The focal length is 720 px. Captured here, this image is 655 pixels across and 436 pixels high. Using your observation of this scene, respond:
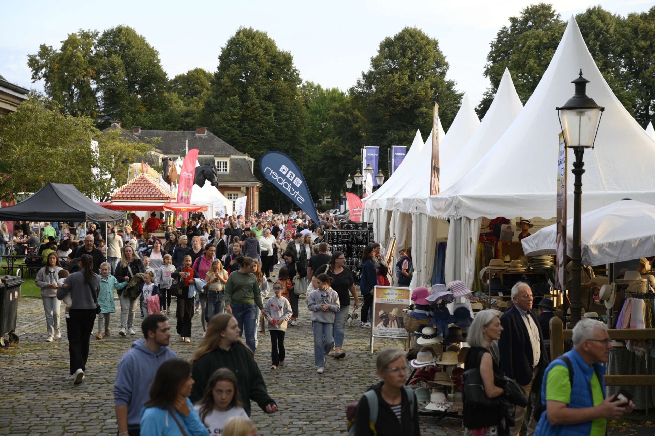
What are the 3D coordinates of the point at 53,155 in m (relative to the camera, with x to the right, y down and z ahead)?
(-10.28, -2.34, 27.03)

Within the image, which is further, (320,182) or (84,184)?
(320,182)

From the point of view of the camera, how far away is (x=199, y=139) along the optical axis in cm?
7325

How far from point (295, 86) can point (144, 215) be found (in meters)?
34.0

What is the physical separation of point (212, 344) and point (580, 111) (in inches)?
180

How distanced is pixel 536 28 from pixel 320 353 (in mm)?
45413

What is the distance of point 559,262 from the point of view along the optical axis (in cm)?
782

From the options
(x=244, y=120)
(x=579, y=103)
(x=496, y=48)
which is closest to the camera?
(x=579, y=103)

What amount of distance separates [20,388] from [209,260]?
5.20 metres

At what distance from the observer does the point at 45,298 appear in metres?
13.1

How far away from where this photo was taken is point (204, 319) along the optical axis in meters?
13.5

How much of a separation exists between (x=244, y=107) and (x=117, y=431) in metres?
63.6

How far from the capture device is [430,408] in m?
7.89

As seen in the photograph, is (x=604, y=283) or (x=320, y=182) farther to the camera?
(x=320, y=182)

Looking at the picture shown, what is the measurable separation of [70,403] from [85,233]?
56.1ft

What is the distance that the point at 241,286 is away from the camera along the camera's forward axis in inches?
416

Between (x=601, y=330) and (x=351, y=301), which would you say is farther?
(x=351, y=301)

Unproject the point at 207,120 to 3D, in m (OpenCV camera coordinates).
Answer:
(-12.17, -9.87, 72.88)

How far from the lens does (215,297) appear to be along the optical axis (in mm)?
12688

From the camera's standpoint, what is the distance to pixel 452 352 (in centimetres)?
800

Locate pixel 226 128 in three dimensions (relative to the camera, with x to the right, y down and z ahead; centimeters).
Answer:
(-976, -863, 6925)

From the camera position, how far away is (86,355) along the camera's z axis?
32.9 feet

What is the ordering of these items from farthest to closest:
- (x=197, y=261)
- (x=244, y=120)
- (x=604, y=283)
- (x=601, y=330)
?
(x=244, y=120)
(x=197, y=261)
(x=604, y=283)
(x=601, y=330)
